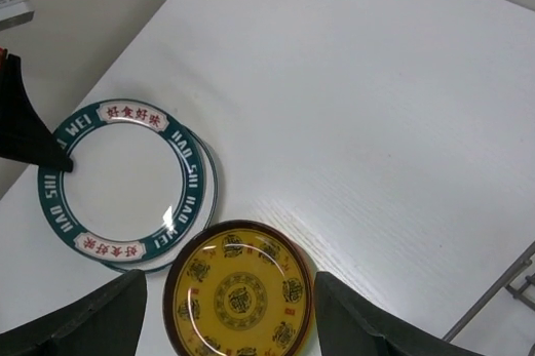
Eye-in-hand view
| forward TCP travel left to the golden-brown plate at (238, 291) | 0.120 m |
